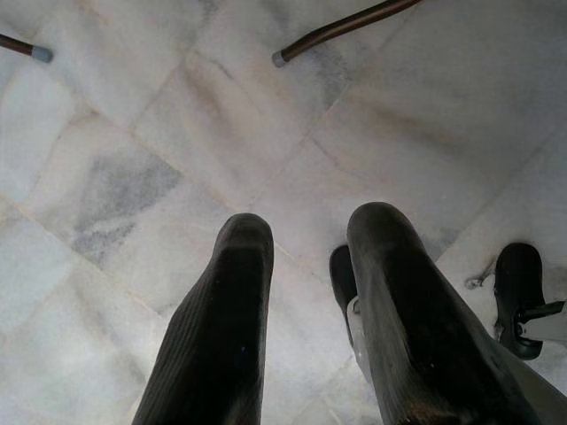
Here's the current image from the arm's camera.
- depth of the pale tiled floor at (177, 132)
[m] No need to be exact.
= 0.68
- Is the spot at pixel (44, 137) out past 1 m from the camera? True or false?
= false
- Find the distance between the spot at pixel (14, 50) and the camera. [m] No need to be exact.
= 0.67
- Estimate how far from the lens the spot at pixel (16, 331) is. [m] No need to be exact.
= 0.72
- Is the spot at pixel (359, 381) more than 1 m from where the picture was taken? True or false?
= false
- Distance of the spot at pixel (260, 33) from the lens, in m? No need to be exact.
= 0.66
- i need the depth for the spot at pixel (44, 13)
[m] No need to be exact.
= 0.71
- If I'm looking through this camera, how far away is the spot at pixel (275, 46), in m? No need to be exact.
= 0.66
